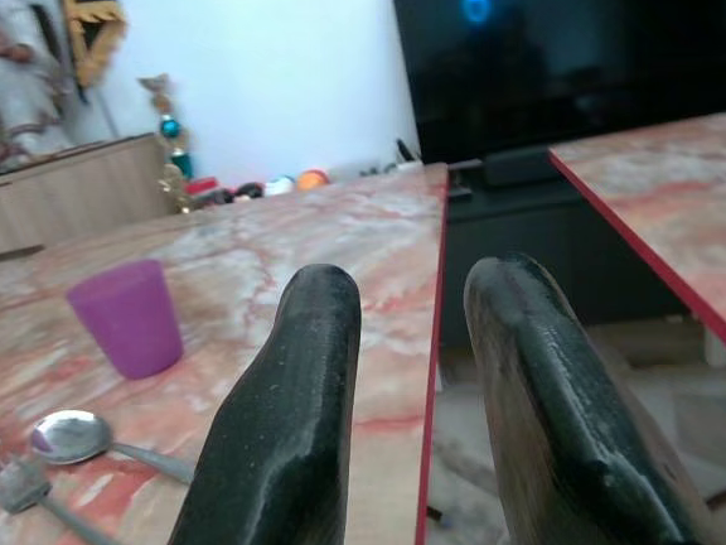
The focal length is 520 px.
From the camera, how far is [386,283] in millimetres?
481

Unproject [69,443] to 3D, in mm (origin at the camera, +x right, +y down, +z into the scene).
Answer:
(-189, 110, 332)

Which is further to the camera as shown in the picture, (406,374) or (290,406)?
(406,374)

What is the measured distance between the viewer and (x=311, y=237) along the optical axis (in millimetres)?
677

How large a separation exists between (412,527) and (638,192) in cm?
53.0

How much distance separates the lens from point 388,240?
60.2 centimetres

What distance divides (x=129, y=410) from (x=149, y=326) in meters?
0.068

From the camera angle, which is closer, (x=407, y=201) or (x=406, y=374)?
(x=406, y=374)

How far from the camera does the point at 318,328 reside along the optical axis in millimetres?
77

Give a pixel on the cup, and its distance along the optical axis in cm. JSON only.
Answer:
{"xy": [127, 318], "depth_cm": 39.1}

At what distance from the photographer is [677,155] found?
70.8cm

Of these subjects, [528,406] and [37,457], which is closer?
[528,406]

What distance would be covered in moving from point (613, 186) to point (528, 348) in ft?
2.155

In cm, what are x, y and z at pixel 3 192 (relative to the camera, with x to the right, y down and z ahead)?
(-80.1, -17.9, 113.7)

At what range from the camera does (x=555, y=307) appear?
7.9 cm

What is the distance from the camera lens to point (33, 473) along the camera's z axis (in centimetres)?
31.7

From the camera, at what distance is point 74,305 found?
37.1 centimetres
